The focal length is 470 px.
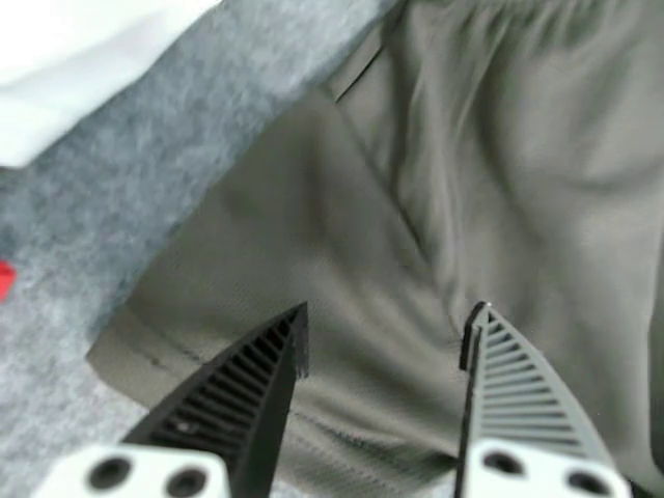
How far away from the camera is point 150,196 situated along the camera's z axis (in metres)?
0.134

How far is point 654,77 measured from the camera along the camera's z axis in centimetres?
18.7

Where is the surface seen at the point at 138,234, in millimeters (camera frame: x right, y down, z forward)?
(-55, -4, 133)

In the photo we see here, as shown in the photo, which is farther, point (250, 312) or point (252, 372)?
point (250, 312)

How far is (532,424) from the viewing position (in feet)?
0.271

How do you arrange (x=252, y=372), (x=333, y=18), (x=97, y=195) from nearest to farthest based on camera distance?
1. (x=252, y=372)
2. (x=97, y=195)
3. (x=333, y=18)

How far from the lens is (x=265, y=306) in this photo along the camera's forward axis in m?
0.142

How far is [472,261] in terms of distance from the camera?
0.162 meters

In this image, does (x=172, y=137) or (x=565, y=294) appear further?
(x=565, y=294)

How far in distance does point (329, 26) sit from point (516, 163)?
8.0 centimetres

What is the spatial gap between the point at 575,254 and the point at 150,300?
5.61 inches

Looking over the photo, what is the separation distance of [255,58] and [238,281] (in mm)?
68

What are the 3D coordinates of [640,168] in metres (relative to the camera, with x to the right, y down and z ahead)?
(0.119, -0.031, 0.181)

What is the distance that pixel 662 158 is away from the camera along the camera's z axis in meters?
0.183

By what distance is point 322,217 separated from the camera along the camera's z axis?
0.484ft

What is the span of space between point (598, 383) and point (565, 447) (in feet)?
0.346

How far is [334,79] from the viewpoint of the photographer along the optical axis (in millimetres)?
150

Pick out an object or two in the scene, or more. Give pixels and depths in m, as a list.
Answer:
- olive shirt [436, 186]: 0.159 m
- white shirt [83, 61]: 0.117 m
